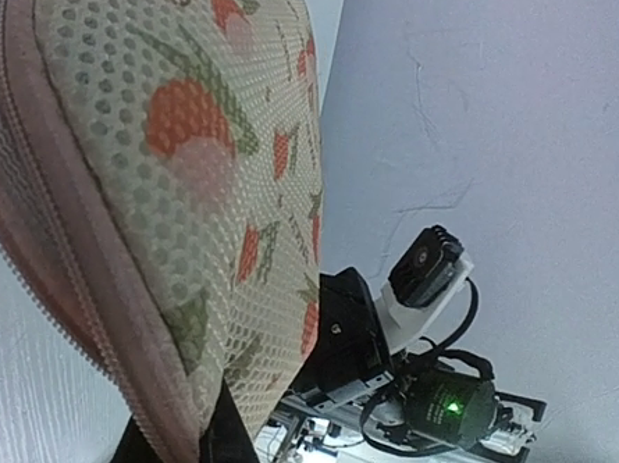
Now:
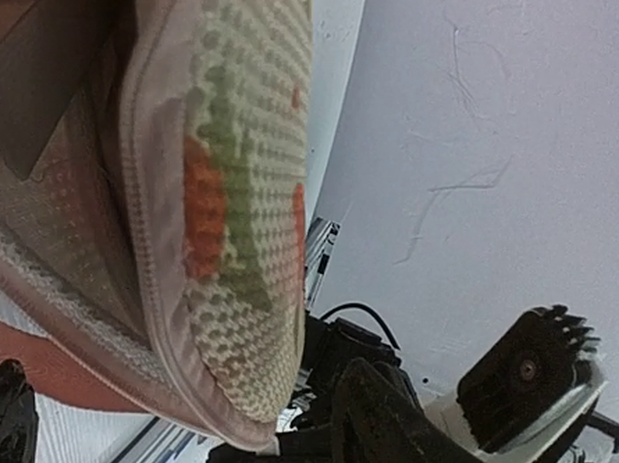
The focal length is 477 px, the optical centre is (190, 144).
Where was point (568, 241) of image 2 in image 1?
[527, 254]
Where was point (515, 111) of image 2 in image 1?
[474, 139]
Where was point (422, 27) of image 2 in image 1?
[387, 64]
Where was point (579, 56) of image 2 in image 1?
[532, 87]
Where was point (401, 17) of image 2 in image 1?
[368, 56]
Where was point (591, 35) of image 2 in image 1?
[544, 67]
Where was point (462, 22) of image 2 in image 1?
[424, 60]
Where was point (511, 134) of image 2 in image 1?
[470, 159]
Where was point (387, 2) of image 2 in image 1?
[356, 42]
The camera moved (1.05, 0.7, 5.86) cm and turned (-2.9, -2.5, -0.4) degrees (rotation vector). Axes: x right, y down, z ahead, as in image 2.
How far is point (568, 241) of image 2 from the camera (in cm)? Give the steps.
Match in image 1: (527, 254)
Lens distortion: too large to triangulate
Estimated depth ~ 47.0 cm
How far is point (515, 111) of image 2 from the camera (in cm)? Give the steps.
Match in image 1: (474, 139)
Lens distortion: too large to triangulate
Estimated depth ~ 47.4 cm
